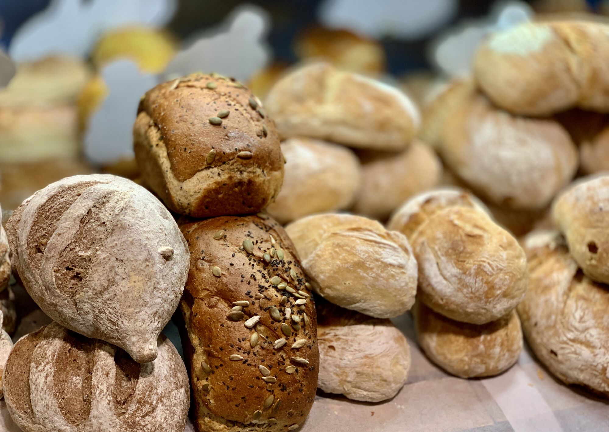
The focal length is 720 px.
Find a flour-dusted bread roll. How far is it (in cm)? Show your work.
Location: (101, 258)
Endpoints: (34, 194), (167, 320)
Span in the image = √((167 − 34)² + (320 − 194)²) = 183 px
Physical span ≈ 16.2 cm
Depth = focal length × physical span / span in the image = 720 × 16.2 / 183 = 63.7 cm
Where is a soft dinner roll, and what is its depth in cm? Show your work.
Location: (343, 108)
Endpoints: (268, 93), (418, 124)
Span in the image = √((418 − 268)² + (124 − 93)²) = 153 px
Physical span ≈ 19.9 cm
Depth = focal length × physical span / span in the image = 720 × 19.9 / 153 = 93.6 cm
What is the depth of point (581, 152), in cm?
105.0
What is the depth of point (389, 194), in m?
0.999
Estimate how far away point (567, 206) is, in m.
0.867
